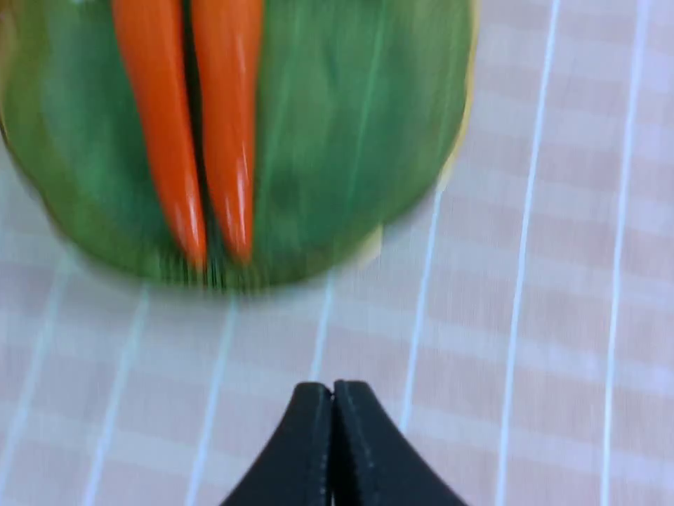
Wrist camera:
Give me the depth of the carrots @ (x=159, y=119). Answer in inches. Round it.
roughly 13 in
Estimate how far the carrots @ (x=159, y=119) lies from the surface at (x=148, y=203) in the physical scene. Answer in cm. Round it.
roughly 4 cm
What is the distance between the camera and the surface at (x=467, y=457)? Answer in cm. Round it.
roughly 31 cm
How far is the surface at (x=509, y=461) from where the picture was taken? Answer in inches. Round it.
roughly 12 in
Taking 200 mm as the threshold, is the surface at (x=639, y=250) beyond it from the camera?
yes
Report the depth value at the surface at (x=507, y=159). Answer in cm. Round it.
roughly 35 cm
